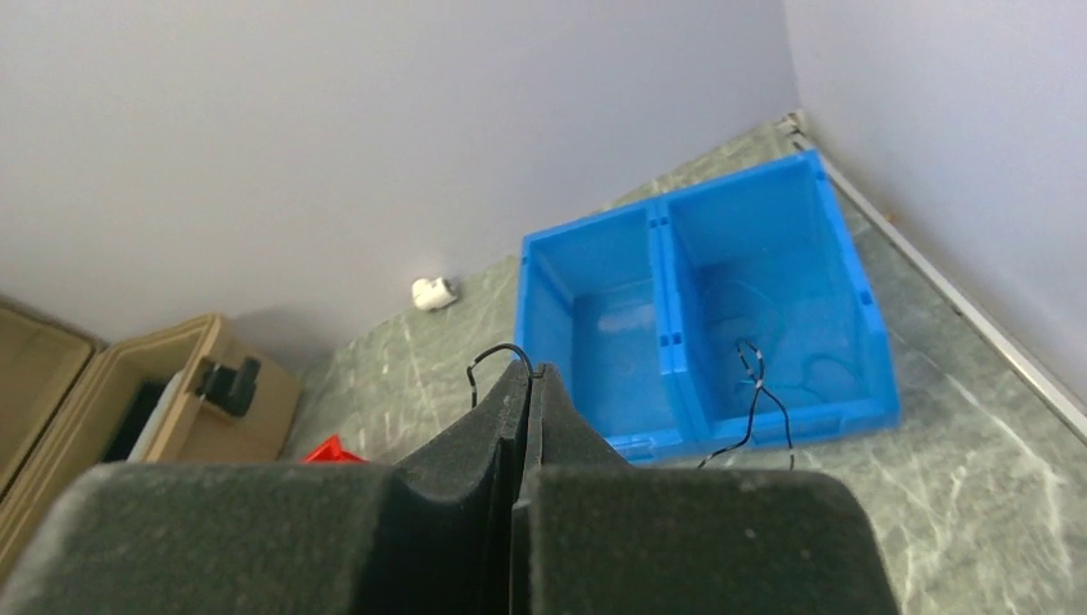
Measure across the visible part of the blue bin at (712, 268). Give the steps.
Real span ≈ 24.2 cm
Opposite edges: (659, 197), (733, 441)
Apparent span = √((733 - 659)² + (441 - 197)²) = 255 px
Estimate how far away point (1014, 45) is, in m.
0.339
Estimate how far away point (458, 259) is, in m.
0.781
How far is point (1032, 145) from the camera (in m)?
0.364
